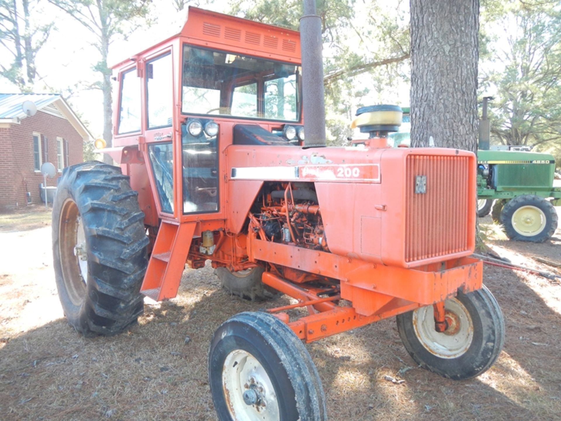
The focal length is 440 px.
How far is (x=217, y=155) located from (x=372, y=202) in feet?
5.13

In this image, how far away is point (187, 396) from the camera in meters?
2.99

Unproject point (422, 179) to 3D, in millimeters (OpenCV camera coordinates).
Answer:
(768, -165, 2398)

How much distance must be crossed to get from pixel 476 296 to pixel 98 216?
288 cm

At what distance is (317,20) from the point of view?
292cm

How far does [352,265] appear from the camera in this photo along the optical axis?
8.84ft

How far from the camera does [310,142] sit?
116 inches

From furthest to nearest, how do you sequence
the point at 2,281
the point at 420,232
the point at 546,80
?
1. the point at 546,80
2. the point at 2,281
3. the point at 420,232

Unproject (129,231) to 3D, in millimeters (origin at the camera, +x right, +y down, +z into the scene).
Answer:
(-1205, 165, 3543)

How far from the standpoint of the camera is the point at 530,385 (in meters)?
3.09

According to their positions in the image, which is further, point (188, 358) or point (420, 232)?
point (188, 358)

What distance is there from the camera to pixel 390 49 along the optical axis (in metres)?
9.38

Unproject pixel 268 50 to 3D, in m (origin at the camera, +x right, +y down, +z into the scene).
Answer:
(-0.11, -1.38, 3.84)

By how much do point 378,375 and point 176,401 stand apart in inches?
56.9

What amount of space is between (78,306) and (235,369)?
2134 mm

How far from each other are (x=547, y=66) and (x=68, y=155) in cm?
2539

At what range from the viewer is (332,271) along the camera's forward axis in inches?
111

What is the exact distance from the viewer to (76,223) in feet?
14.6

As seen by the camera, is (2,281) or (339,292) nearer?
(339,292)

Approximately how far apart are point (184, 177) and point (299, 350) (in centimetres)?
176

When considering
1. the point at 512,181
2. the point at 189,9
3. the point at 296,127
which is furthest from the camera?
the point at 512,181

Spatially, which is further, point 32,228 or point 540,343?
point 32,228

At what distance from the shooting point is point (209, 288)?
5.37 m
